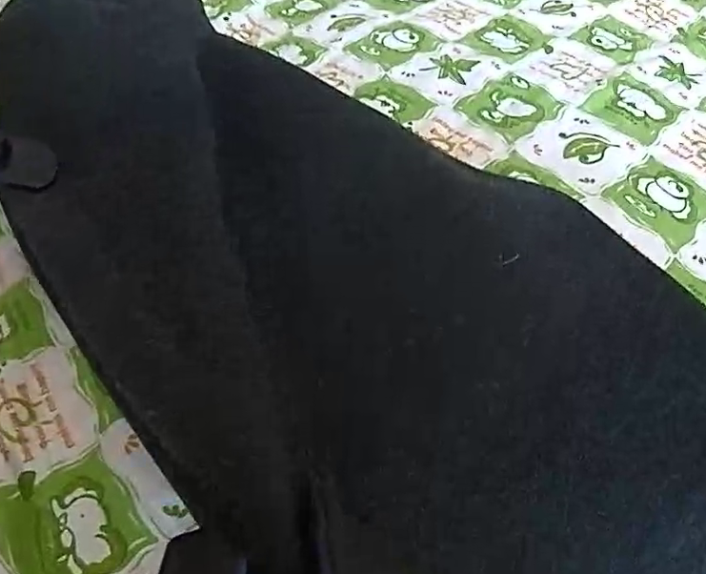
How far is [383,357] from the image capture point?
14.6 centimetres

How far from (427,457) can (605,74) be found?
230 mm

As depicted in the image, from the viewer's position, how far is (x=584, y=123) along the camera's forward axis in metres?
0.246

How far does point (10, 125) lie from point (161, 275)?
0.390ft

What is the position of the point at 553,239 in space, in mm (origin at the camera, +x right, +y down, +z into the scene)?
(57, -14, 161)

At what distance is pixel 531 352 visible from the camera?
0.142 meters

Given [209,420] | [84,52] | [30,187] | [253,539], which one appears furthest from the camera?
[84,52]

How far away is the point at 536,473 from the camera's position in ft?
0.410

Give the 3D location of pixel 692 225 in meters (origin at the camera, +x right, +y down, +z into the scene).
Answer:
(0.135, -0.026, 0.205)

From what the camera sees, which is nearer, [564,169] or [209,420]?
[209,420]

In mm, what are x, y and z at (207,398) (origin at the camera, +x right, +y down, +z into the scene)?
(-35, 27, 139)

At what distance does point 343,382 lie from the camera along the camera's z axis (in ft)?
0.469

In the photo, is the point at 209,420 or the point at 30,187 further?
the point at 30,187

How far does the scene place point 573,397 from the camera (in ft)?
0.440

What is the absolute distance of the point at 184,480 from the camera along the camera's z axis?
0.125 metres

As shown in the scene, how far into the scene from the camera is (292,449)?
0.132 m

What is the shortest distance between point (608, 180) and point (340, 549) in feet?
0.624

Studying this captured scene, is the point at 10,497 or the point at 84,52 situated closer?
the point at 10,497

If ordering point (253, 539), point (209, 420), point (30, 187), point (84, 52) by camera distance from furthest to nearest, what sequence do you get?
1. point (84, 52)
2. point (30, 187)
3. point (209, 420)
4. point (253, 539)

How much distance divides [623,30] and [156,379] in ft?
1.003

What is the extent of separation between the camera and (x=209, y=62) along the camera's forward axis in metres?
0.227

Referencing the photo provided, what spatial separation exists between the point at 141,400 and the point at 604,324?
12.1 cm
